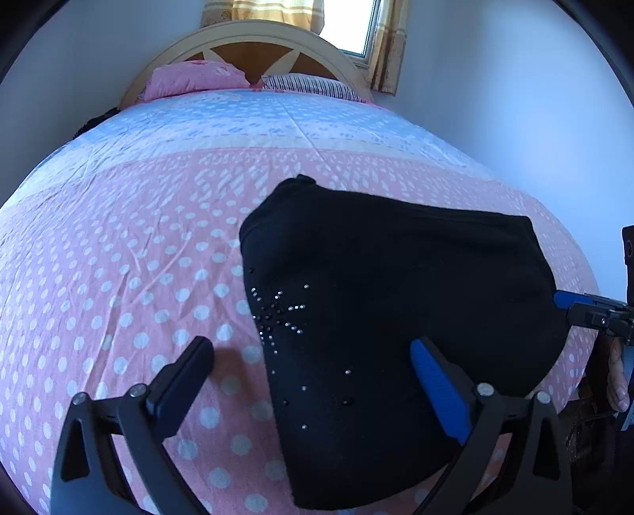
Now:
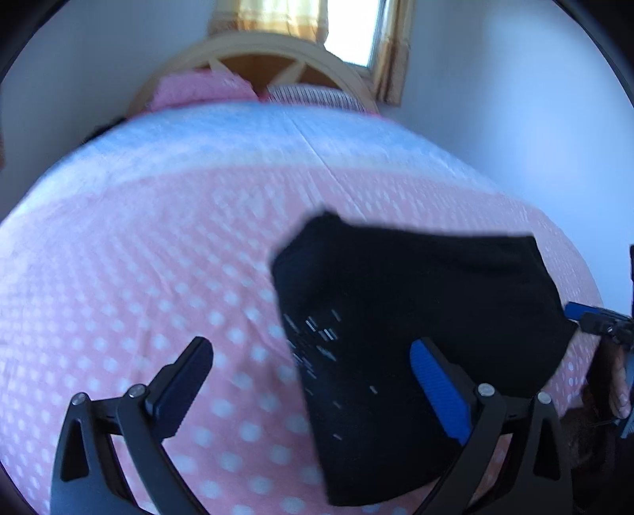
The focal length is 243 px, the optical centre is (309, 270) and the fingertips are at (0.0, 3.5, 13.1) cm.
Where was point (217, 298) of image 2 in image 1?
[187, 275]
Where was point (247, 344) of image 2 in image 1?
[213, 321]
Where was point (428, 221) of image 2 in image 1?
[417, 200]
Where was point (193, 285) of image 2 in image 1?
[164, 263]
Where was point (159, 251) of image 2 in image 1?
[136, 231]
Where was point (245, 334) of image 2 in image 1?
[211, 311]
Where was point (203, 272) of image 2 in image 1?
[175, 250]
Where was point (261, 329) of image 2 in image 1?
[229, 306]
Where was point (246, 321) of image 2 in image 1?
[214, 297]
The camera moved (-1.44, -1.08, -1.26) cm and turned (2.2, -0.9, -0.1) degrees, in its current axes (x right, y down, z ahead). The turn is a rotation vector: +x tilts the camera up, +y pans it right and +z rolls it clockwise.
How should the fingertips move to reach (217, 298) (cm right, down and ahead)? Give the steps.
In image 1: (187, 275)
Lens distortion: too large to triangulate
Depth ≈ 16.1 cm
Right of the camera ≈ -6.4 cm
Down from the camera ≈ 2.0 cm
Offset = (right, down, depth) − fingertips = (-6.4, 2.0, 16.1) − (0.0, 3.5, 13.1) = (-6.4, -1.5, 3.0) cm
Is that point where the fingertips would close? no
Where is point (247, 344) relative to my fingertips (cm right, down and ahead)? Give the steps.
In image 1: (213, 321)
Lens distortion: too large to triangulate
Depth ≈ 13.9 cm
Right of the camera ≈ -3.7 cm
Down from the camera ≈ 4.5 cm
Offset = (right, down, depth) − fingertips = (-3.7, 4.5, 13.9) − (0.0, 3.5, 13.1) = (-3.7, 1.0, 0.8) cm
Is that point where the fingertips would close? maybe
